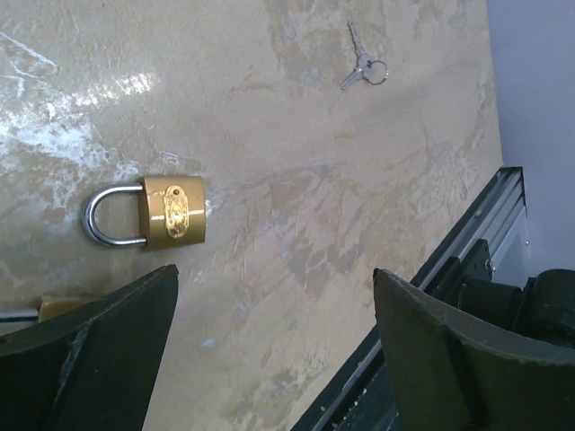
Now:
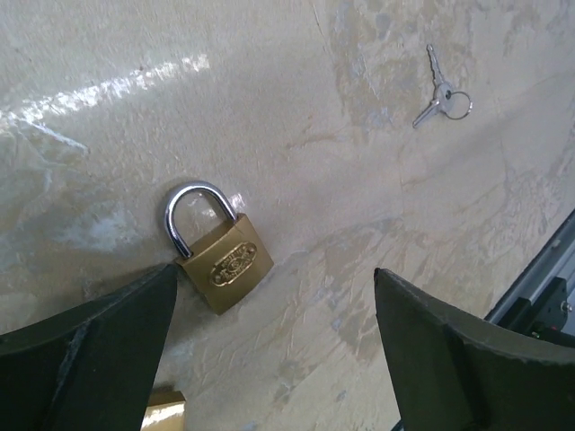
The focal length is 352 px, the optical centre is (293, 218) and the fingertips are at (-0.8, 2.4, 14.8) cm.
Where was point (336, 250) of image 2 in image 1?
[280, 186]
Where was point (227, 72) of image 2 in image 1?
[177, 19]
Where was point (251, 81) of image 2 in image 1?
[198, 29]
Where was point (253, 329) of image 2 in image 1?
[209, 249]
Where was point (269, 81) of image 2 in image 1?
[214, 32]
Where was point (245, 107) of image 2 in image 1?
[194, 50]
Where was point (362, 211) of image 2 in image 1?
[301, 155]
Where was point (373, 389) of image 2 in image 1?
[323, 322]
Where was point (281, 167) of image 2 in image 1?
[228, 107]
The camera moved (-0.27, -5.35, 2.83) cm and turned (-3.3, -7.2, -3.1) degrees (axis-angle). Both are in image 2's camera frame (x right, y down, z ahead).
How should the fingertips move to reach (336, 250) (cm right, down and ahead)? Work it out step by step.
Match in image 1: (280, 186)
Lens distortion: small
Corrected for the turn = (280, 186) rotated by (3.3, 7.2, 3.1) degrees = (327, 166)
Parallax in y = 166 - 250 = -84 px
Pixels from centre = 166 - 218 = -52 px
Depth = (focal length * move down - pixels from centre * move ahead) / parallax = (352 * (-5.35) - (-52) * 2.83) / (-84) = (-1883.2 - (-147.16)) / (-84) = -1736.04 / (-84) = 20.7 cm
Right of the camera = (x - centre x) * depth / focal length = (336 - 293) * 20.7 / 352 = 2.5 cm
Down from the camera = (y - centre y) * depth / focal length = (250 - 218) * 20.7 / 352 = 1.9 cm
Offset = (right, down, depth) - fingertips = (2.5, 1.9, 20.7) - (-0.8, 2.4, 14.8) = (3.3, -0.5, 5.9) cm
Would the fingertips close on that exact spot? no
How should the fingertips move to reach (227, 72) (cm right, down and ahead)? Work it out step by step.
Match in image 1: (177, 19)
Lens distortion: small
Corrected for the turn = (177, 19) rotated by (3.3, 7.2, 3.1) degrees = (233, -7)
Parallax in y = -7 - 72 = -79 px
Pixels from centre = -7 - 218 = -225 px
Depth = (focal length * move down - pixels from centre * move ahead) / parallax = (352 * (-5.35) - (-225) * 2.83) / (-79) = (-1883.2 - (-636.75)) / (-79) = -1246.45 / (-79) = 15.8 cm
Right of the camera = (x - centre x) * depth / focal length = (227 - 293) * 15.8 / 352 = -3.0 cm
Down from the camera = (y - centre y) * depth / focal length = (72 - 218) * 15.8 / 352 = -6.6 cm
Offset = (right, down, depth) - fingertips = (-3.0, -6.6, 15.8) - (-0.8, 2.4, 14.8) = (-2.2, -9.0, 1.0) cm
Would the fingertips close on that exact spot? no
